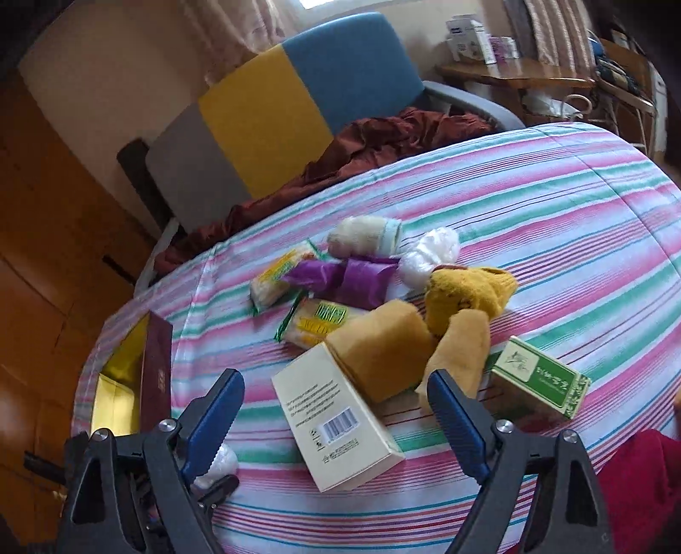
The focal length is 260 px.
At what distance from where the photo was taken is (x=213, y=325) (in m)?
0.346

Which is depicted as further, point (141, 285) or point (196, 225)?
point (196, 225)

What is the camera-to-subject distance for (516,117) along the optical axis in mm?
371

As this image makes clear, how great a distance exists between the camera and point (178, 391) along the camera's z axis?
12.08 inches

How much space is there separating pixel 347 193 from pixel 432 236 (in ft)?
0.698

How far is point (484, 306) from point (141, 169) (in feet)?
4.581

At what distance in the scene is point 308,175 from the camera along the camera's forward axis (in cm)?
58.2

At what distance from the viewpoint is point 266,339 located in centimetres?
28.8

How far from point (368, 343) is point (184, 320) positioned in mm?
359

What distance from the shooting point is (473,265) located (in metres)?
0.229

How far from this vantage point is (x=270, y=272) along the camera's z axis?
1.051ft

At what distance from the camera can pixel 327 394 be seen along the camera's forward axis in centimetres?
16.3

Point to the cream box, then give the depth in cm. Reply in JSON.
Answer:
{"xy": [341, 418], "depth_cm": 15.0}

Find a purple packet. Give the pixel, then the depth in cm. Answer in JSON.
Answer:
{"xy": [349, 277], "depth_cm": 24.4}

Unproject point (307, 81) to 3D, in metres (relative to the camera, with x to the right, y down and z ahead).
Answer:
(-0.089, -0.718, 0.648)

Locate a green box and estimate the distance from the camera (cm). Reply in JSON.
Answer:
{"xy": [536, 384], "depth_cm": 12.2}

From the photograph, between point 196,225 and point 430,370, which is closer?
point 430,370

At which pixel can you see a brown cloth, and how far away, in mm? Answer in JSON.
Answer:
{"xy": [383, 137], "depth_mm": 505}

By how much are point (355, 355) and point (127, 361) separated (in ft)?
1.741

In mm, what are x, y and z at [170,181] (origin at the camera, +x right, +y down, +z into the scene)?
(-701, -494, 877)

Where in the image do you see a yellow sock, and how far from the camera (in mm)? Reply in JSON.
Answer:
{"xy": [468, 290], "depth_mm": 160}

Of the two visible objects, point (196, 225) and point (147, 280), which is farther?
point (196, 225)
